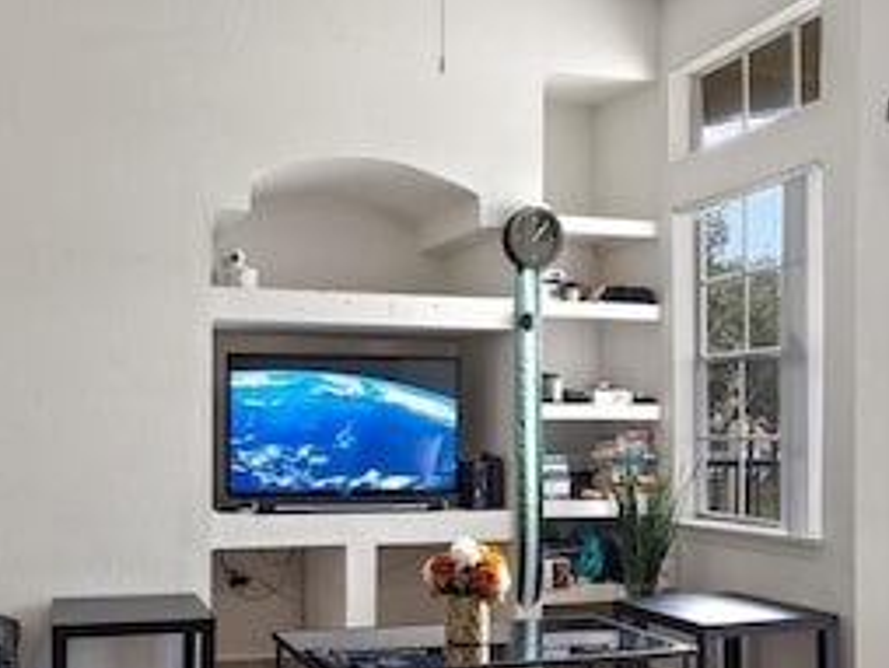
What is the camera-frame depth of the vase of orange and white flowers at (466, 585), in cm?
351.4
